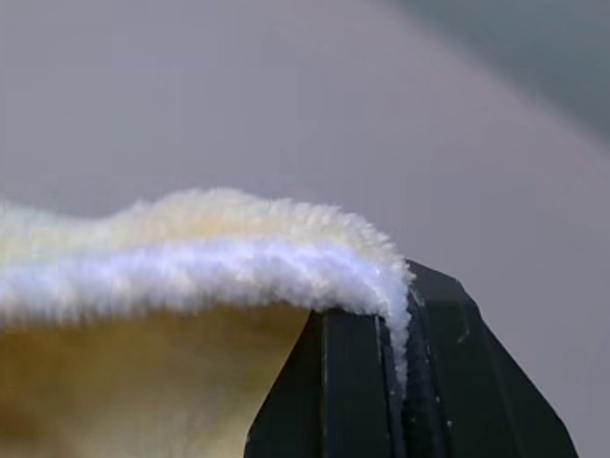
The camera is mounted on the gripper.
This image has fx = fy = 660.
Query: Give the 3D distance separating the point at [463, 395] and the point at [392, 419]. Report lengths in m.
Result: 0.008 m.
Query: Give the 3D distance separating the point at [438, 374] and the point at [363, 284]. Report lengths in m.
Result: 0.015 m.
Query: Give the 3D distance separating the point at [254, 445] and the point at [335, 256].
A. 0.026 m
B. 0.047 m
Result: A. 0.026 m
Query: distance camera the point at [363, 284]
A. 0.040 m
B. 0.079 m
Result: B. 0.079 m
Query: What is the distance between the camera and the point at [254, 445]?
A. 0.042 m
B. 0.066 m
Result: B. 0.066 m
